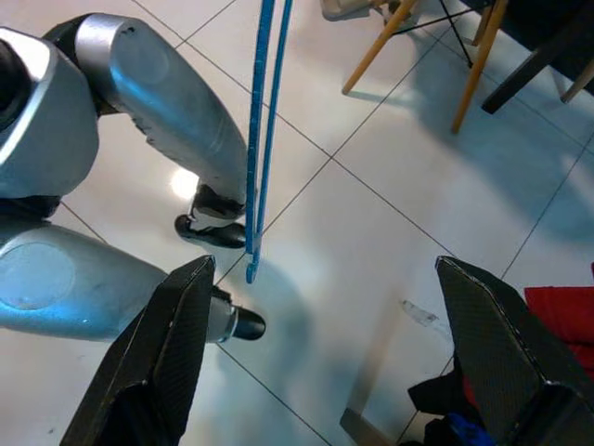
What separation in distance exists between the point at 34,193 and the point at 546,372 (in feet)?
1.083

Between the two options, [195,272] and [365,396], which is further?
[365,396]

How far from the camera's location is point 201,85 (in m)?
0.399

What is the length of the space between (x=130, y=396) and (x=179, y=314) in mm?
19

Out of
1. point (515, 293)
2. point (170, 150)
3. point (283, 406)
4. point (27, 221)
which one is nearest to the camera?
point (515, 293)

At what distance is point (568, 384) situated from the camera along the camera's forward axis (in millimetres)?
66

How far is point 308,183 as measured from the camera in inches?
40.97

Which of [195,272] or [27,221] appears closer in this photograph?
[195,272]

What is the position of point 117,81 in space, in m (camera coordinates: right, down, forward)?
(-0.152, -0.118, 0.323)

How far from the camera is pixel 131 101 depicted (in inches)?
13.44

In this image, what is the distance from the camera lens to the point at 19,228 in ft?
0.922

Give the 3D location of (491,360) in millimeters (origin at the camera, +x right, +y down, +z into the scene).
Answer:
(44, 31, 82)

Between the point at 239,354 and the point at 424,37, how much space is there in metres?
1.106

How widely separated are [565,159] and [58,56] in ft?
4.111

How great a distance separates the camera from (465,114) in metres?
1.129

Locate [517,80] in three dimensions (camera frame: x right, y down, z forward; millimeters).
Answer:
(595, -366, 987)

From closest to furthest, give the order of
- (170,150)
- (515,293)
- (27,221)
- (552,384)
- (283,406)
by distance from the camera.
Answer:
1. (552,384)
2. (515,293)
3. (27,221)
4. (170,150)
5. (283,406)

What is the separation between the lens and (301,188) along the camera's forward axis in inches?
40.56

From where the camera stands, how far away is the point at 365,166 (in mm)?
1053

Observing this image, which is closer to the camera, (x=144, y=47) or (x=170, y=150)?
(x=144, y=47)

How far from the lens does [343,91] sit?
1.119 metres

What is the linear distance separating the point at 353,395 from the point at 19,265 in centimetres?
75.3

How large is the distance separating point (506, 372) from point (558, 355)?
11mm
